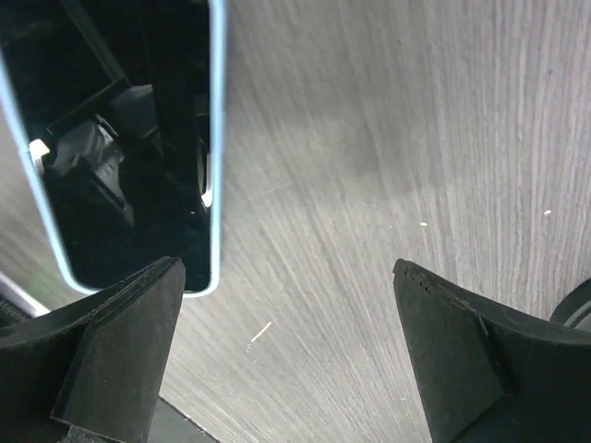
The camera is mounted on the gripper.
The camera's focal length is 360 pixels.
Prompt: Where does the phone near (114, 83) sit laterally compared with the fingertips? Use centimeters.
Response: left: 6.4 centimeters

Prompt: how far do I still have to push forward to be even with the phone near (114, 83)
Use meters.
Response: 0.045 meters

